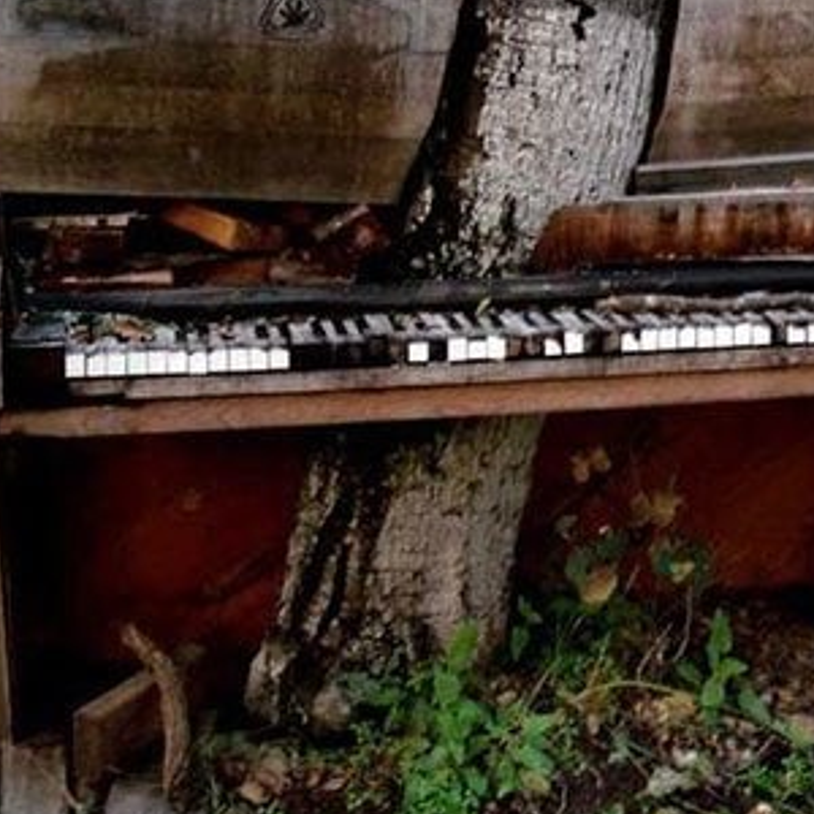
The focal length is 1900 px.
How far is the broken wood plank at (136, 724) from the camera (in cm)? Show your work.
Edges: (199, 647), (74, 796)
Physical size ~ 39.0 cm
Size in the image = sqrt((199 - 74)**2 + (796 - 647)**2) = 194 px
Distance from the camera = focal length * physical size / size in the image = 1900 * 39.0 / 194 = 382.0 cm
